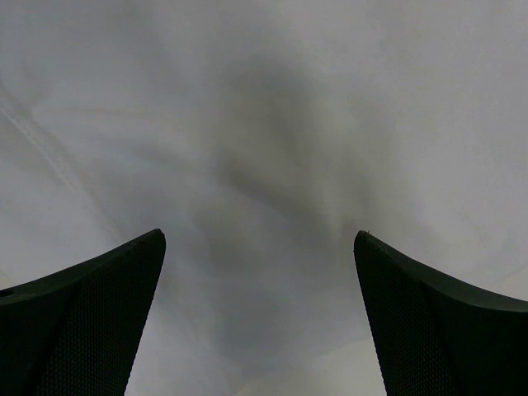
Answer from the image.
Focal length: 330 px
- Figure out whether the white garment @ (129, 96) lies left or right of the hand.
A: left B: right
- A: left
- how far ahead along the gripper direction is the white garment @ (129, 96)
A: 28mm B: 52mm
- B: 52mm
